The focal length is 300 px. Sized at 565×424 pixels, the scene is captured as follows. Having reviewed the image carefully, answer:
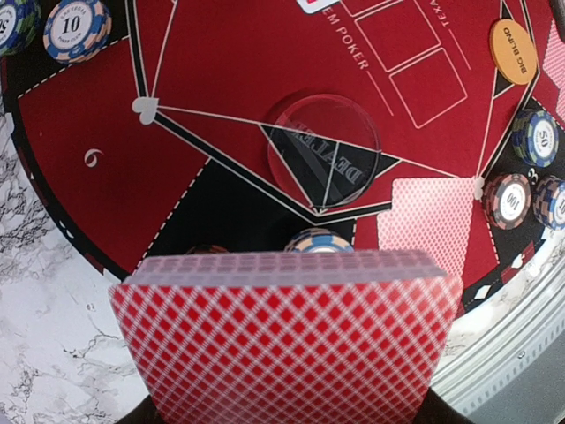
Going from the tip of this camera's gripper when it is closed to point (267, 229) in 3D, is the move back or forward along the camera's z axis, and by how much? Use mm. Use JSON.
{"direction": "forward", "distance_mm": 73}

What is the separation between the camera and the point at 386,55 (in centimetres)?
14.5

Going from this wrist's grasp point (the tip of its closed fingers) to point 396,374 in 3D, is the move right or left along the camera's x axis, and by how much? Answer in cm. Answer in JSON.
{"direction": "right", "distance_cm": 2.1}

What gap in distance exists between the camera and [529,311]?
22.0 centimetres

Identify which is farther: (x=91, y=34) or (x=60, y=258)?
(x=60, y=258)

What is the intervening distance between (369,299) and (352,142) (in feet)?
0.404

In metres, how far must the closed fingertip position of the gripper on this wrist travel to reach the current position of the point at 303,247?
0.068

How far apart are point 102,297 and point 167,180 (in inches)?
3.81

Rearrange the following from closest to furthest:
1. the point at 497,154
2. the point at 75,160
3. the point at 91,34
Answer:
the point at 91,34
the point at 75,160
the point at 497,154

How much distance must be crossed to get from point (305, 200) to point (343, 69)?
0.247ft

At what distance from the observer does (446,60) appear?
14.8 cm

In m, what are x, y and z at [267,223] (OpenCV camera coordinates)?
(-0.012, 0.003, 0.165)

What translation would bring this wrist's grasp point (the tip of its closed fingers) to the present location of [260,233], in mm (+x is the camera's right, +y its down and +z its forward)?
(-16, -44, 74)

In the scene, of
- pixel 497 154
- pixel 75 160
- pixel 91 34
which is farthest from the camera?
pixel 497 154

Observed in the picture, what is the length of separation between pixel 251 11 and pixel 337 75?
0.194ft

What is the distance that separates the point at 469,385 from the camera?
0.239m

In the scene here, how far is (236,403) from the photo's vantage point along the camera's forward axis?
2.10 inches

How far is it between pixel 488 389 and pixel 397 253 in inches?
13.46

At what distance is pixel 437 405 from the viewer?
2.20 inches

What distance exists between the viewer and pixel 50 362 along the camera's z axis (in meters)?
0.184

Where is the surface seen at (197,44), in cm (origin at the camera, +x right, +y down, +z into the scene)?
(-4.8, -9.2, 13.5)

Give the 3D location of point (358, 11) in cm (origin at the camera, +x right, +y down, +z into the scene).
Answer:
(4.0, -11.5, 13.7)

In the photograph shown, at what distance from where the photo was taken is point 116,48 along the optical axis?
0.423 ft

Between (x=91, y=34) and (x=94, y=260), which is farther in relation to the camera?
(x=94, y=260)

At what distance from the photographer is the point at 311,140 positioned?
0.149 metres

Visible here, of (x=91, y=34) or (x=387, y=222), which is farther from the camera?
(x=387, y=222)

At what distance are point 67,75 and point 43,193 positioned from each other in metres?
0.075
